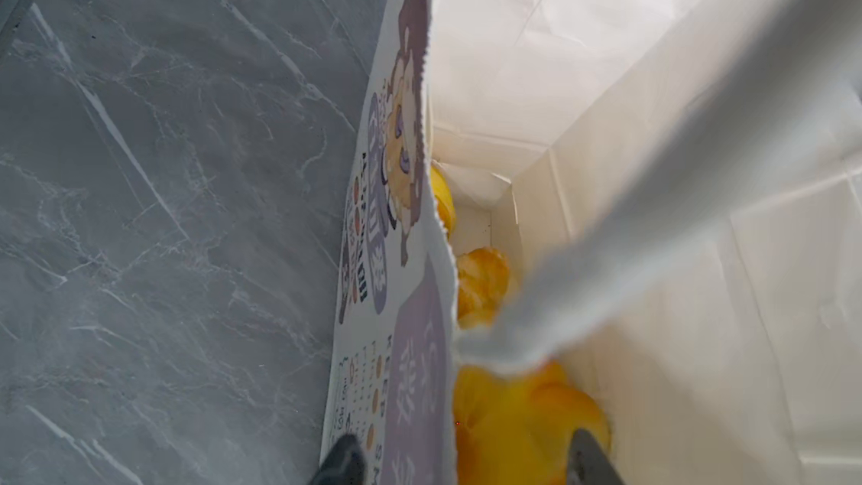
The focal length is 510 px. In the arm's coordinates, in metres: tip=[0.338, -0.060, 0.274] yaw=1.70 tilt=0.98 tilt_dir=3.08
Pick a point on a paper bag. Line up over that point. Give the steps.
Paper bag: pixel (831, 330)
Spot straight below the gripper: (349, 461)
Error right in the image ≈ 0.122 m
Error up in the image ≈ 0.032 m
Image right, in the arm's axes = (cos(yaw), sin(yaw)) = (cos(1.70), sin(1.70)) = (-0.129, 0.992)
Image up, in the arm's axes = (-sin(yaw), cos(yaw)) = (-0.992, -0.129)
Move = error right · image right + error up · image up = 0.122 · (-0.129, 0.992) + 0.032 · (-0.992, -0.129) = (-0.047, 0.117) m
Goal = tip + move = (0.338, -0.060) + (-0.047, 0.117) = (0.291, 0.057) m
Distance to move = √((-0.047)² + 0.117²) = 0.126 m
Already lined up (within 0.02 m)? 0.126 ≥ 0.02, so no
